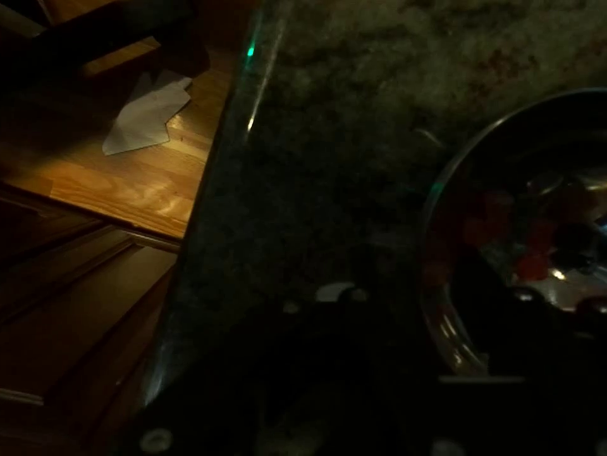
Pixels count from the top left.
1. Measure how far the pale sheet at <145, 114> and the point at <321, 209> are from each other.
98.7 centimeters
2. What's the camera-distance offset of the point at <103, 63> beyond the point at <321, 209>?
84.7 centimeters
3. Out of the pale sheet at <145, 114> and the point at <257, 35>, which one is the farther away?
the pale sheet at <145, 114>
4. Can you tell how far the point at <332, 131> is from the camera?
21.6 centimeters
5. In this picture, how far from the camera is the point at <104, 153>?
110.8 centimeters
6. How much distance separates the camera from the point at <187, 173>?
113.2 centimeters
